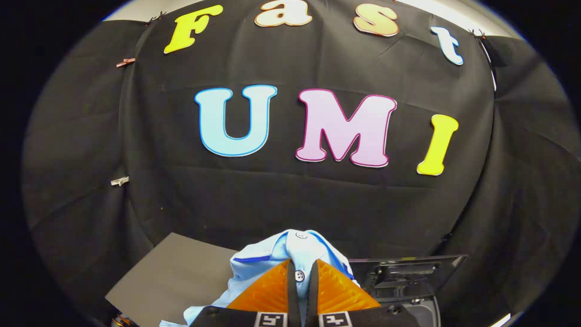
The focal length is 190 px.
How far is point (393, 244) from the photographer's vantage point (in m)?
0.769

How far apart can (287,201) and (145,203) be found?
78.9 centimetres

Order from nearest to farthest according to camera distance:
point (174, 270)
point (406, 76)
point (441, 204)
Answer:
point (174, 270) < point (406, 76) < point (441, 204)

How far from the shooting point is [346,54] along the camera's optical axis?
22.01 inches

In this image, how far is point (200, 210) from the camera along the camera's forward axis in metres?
0.848

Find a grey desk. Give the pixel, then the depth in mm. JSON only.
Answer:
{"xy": [177, 275], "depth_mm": 396}

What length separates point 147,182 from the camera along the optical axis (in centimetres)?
78.5

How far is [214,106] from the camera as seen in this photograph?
2.209ft

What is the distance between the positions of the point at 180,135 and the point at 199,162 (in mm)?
165

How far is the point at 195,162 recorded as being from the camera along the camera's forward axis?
0.767 meters

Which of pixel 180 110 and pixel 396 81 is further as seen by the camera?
pixel 180 110

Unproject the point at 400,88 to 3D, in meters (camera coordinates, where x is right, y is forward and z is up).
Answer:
(0.394, 0.571, 0.329)

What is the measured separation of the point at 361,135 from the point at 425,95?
0.335 meters

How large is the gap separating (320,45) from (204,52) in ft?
1.531

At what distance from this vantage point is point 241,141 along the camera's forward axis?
71.7cm

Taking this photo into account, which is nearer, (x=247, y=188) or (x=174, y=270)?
(x=174, y=270)

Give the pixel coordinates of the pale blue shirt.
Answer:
(289, 246)

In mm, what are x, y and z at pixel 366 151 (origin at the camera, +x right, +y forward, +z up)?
(283, 673, 56)

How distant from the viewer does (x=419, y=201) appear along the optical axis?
27.44 inches
